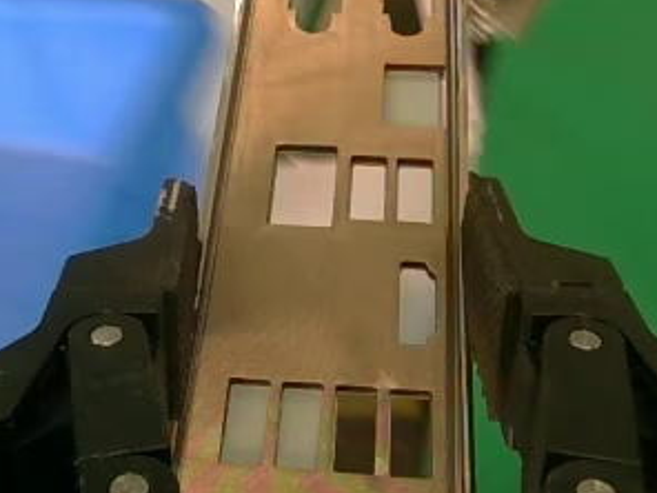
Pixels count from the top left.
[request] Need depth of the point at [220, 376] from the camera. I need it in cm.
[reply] Approx. 15.5cm
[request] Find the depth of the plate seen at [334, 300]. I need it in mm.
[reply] Approx. 160mm
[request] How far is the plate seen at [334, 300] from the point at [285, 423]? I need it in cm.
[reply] Approx. 2.2cm
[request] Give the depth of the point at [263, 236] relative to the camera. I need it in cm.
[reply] Approx. 16.6cm
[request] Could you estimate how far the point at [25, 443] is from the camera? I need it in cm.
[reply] Approx. 11.3cm
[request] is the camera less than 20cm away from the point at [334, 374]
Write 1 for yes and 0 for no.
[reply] 1
